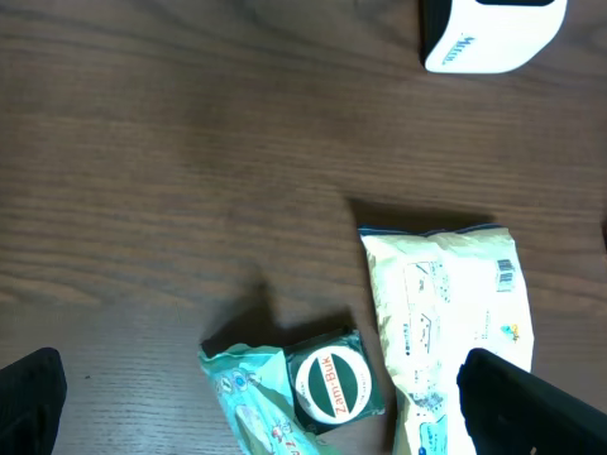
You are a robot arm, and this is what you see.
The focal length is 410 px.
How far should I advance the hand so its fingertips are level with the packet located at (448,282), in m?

about 0.16 m

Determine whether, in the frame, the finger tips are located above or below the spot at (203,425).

above

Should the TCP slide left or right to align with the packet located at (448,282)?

right

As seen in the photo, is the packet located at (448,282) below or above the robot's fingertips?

above

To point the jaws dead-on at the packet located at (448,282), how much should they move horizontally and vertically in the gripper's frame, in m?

right 0.13 m, then down 0.08 m

